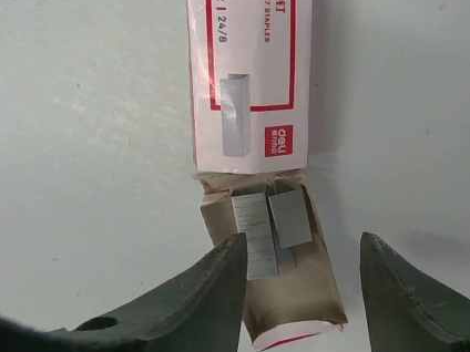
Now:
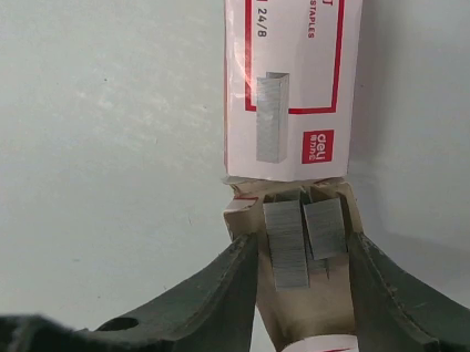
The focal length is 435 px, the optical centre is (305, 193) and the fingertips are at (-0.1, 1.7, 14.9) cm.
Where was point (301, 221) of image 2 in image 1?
[268, 212]
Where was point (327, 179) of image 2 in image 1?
[289, 171]
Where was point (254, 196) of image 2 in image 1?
[224, 189]
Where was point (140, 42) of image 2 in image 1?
[110, 50]
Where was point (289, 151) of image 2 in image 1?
[253, 145]
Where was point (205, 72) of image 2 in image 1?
[172, 76]
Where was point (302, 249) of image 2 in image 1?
[270, 239]
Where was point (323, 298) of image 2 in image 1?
[292, 285]
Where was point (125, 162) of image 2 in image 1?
[99, 162]
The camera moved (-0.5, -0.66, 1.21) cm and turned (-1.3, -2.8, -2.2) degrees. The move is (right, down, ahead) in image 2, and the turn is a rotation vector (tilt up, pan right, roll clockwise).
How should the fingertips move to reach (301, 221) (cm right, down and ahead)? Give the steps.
Same point in image 1: (268, 212)
Lens distortion: small
Without the rotation = (268, 212) rotated by (1.3, 2.8, 2.2) degrees = (289, 201)
Shift in y = 201 − 221 = -20 px
Pixels from centre = 201 − 193 = 8 px
Depth = (focal length × move down − pixels from centre × move ahead) ÷ shift = (435 × (-0.66) − 8 × 1.21) ÷ (-20) = (-287.1 − 9.68) ÷ (-20) = -296.78 ÷ (-20) = 14.8 cm
Right of the camera = (x − centre x) × depth ÷ focal length = (301 − 305) × 14.8 ÷ 435 = -0.1 cm
Down from the camera = (y − centre y) × depth ÷ focal length = (221 − 193) × 14.8 ÷ 435 = 1.0 cm
From the fingertips = (right, down, depth) − fingertips = (-0.1, 1.0, 14.8) − (-0.1, 1.7, 14.9) = (0.0, -0.7, -0.1) cm
Between the fingers? yes
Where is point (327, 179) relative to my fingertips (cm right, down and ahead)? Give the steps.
Same point in image 1: (289, 171)
Lens distortion: small
Without the rotation = (289, 171) rotated by (1.3, 2.8, 2.2) degrees = (311, 161)
Shift in y = 161 − 179 = -18 px
Pixels from centre = 161 − 193 = -32 px
Depth = (focal length × move down − pixels from centre × move ahead) ÷ shift = (435 × (-0.66) − (-32) × 1.21) ÷ (-18) = (-287.1 − (-38.72)) ÷ (-18) = -248.38 ÷ (-18) = 13.8 cm
Right of the camera = (x − centre x) × depth ÷ focal length = (327 − 305) × 13.8 ÷ 435 = 0.7 cm
Down from the camera = (y − centre y) × depth ÷ focal length = (179 − 193) × 13.8 ÷ 435 = -0.4 cm
From the fingertips = (right, down, depth) − fingertips = (0.7, -0.4, 13.8) − (-0.1, 1.7, 14.9) = (0.8, -2.1, -1.1) cm
Between the fingers? no
